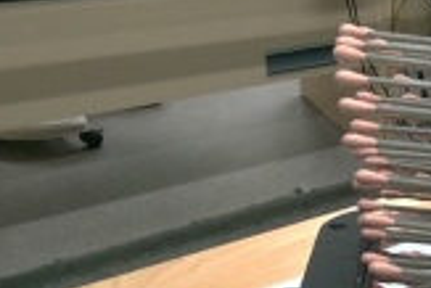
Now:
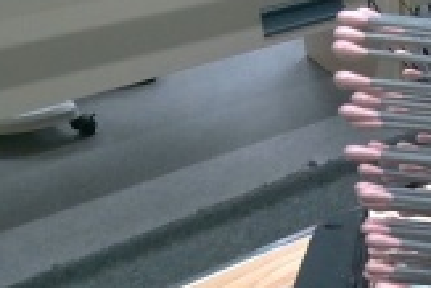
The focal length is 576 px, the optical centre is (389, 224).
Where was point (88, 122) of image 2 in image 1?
[96, 137]
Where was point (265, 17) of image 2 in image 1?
[270, 58]
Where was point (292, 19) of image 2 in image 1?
[293, 62]
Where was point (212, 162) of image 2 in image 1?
[207, 181]
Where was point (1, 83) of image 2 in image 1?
[33, 94]
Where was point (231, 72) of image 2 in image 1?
[230, 103]
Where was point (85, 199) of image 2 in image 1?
[88, 204]
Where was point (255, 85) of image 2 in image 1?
[251, 117]
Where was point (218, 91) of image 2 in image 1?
[217, 119]
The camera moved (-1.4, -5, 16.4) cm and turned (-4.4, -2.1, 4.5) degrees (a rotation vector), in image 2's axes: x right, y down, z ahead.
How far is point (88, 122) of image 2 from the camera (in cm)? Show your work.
In image 1: (96, 137)
Lens distortion: small
Without the rotation = (96, 137) rotated by (4.4, 2.1, -4.5) degrees = (111, 116)
Parallax in x = 111 - 88 = 23 px
Pixels from centre = 111 - 389 = -278 px
Depth = (focal length * move right - pixels from centre * move ahead) / parallax = (576 * (-1.4) - (-278) * 16.4) / 23 = (-806.4 - (-4559.2)) / 23 = 3752.8 / 23 = 163.2 cm
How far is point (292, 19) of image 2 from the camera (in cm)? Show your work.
In image 1: (293, 62)
Lens distortion: small
Without the rotation = (293, 62) rotated by (4.4, 2.1, -4.5) degrees = (298, 22)
Parallax in x = 298 - 292 = 6 px, too small to triangulate
Depth by eye ~ 135.8 cm
